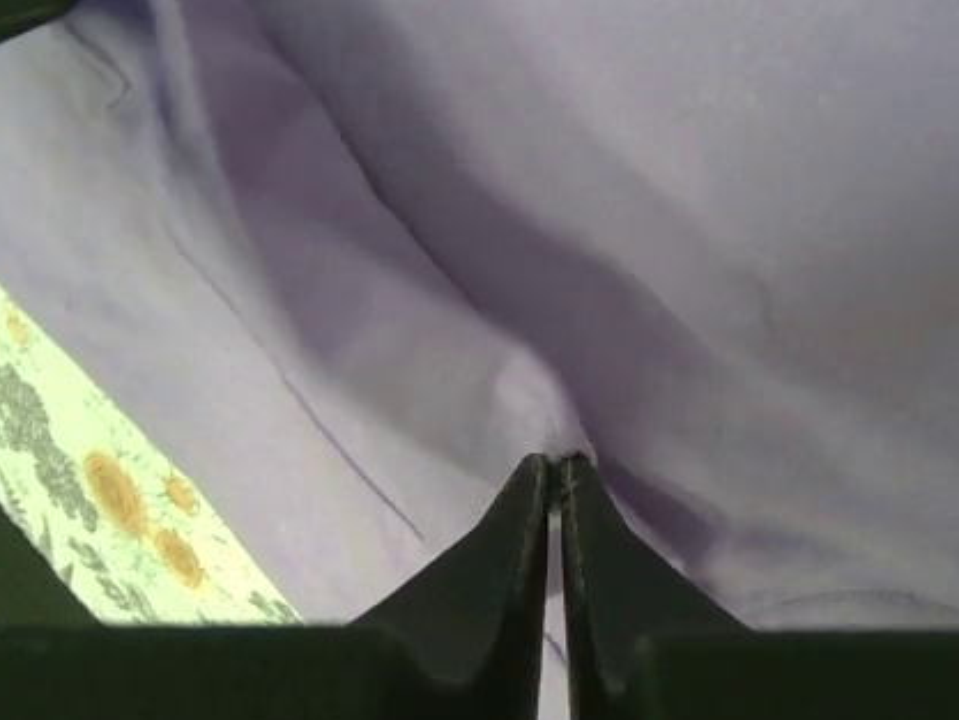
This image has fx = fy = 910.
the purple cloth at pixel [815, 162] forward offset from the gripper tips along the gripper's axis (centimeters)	4.5
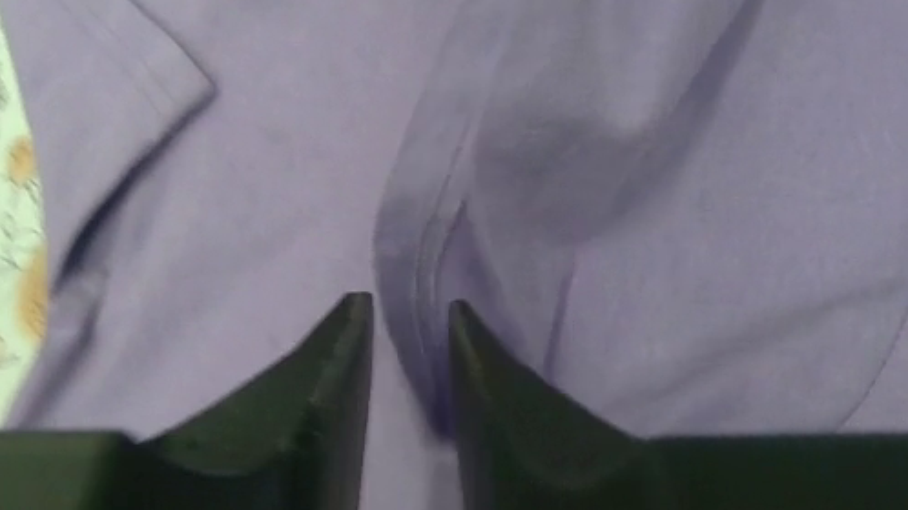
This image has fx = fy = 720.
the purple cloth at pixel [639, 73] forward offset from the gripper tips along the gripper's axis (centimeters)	5.2
